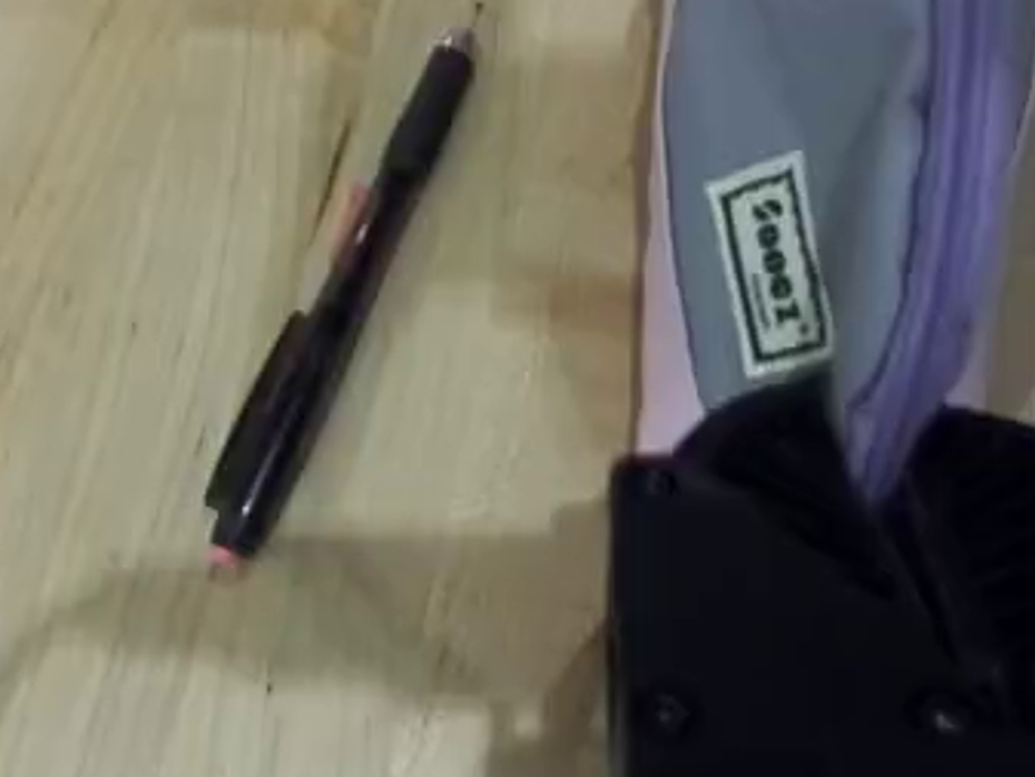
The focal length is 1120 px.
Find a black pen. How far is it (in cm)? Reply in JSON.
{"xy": [339, 308], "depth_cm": 25.0}
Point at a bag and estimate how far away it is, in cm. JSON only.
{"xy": [849, 121], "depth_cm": 18.5}
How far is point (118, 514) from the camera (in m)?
0.239
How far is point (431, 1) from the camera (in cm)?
28.3
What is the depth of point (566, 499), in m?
0.246
